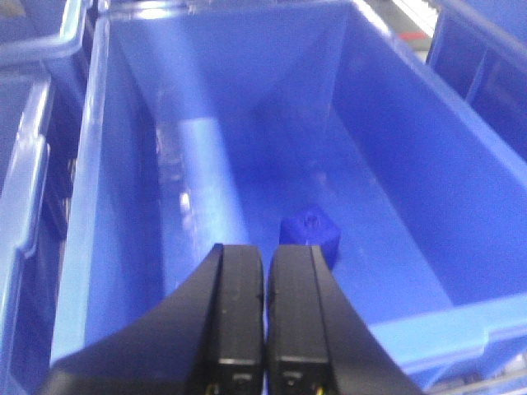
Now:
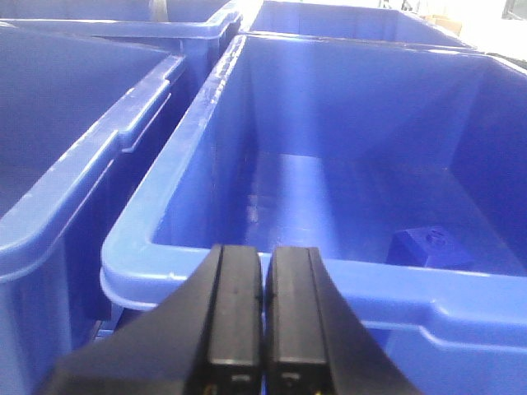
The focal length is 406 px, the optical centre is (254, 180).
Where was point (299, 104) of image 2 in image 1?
[183, 74]
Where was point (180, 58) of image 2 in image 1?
[46, 85]
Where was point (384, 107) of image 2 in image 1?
[264, 62]
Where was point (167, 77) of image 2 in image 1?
[40, 130]
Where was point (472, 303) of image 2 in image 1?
hidden
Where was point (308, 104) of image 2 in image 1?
[192, 73]
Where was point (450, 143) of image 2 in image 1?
[328, 81]
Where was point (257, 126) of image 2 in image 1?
[147, 102]
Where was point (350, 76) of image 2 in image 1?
[226, 40]
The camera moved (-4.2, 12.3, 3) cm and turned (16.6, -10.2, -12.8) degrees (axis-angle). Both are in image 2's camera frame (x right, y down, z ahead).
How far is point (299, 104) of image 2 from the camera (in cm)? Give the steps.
Match in image 1: (183, 74)
Lens distortion: small
Corrected for the turn = (183, 74) rotated by (-16.6, 10.2, 12.8) degrees = (268, 189)
Disparity in y = 189 − 104 = 85 px
Pixels from centre = 189 − 180 = 9 px
Depth = (focal length × move down − pixels from centre × move ahead) ÷ disparity = (406 × 12.3 − 9 × 3) ÷ 85 = (4993.8 − 27) ÷ 85 = 4966.8 ÷ 85 = 58.4 cm
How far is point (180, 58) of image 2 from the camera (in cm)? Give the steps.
Match in image 1: (46, 85)
Lens distortion: small
Corrected for the turn = (46, 85) rotated by (-16.6, 10.2, 12.8) degrees = (147, 174)
Disparity in y = 174 − 58 = 116 px
Pixels from centre = 174 − 180 = -6 px
Depth = (focal length × move down − pixels from centre × move ahead) ÷ disparity = (406 × 12.3 − (-6) × 3) ÷ 116 = (4993.8 − (-18)) ÷ 116 = 5011.8 ÷ 116 = 43.2 cm
